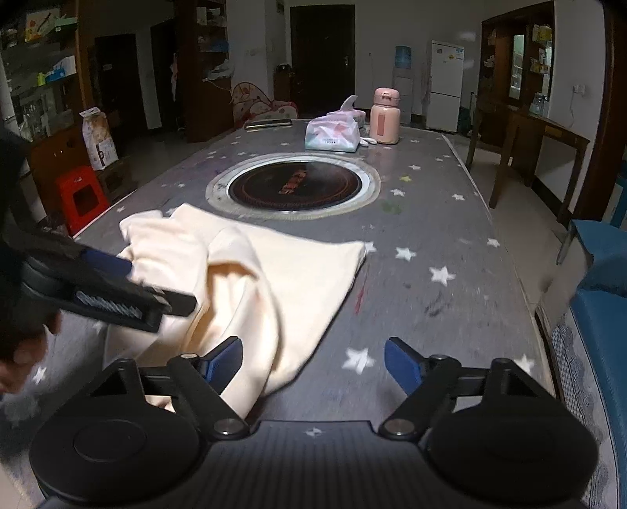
Is a red stool in the frame? (Y/N)
Answer:
Y
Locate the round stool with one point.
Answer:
I can't answer that: there isn't a round stool in the photo.
